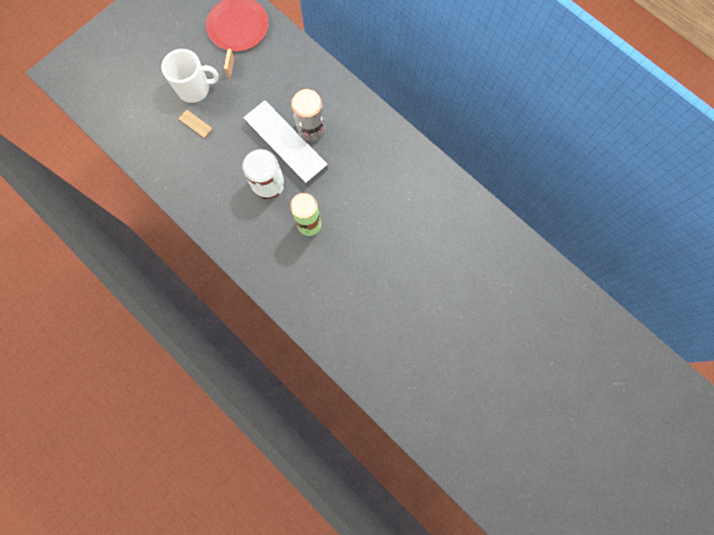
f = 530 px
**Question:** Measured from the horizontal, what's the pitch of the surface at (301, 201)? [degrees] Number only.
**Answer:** 1

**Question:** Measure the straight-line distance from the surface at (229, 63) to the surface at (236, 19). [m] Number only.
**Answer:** 0.142

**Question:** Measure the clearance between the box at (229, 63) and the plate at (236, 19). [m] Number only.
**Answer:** 0.013

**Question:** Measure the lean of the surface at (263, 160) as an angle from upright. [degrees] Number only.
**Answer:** 90

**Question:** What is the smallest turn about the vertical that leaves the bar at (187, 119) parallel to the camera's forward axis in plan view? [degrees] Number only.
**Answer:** 53

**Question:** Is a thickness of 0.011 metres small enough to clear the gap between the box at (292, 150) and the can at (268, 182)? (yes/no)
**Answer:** yes

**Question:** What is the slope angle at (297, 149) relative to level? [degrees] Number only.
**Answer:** 0

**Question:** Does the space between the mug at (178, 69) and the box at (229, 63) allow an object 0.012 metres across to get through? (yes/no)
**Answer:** yes

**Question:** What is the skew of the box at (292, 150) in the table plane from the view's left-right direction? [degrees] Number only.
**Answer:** 47

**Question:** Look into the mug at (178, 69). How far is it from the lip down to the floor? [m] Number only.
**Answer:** 0.082

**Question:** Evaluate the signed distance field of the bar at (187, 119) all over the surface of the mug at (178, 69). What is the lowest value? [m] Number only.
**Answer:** 0.023

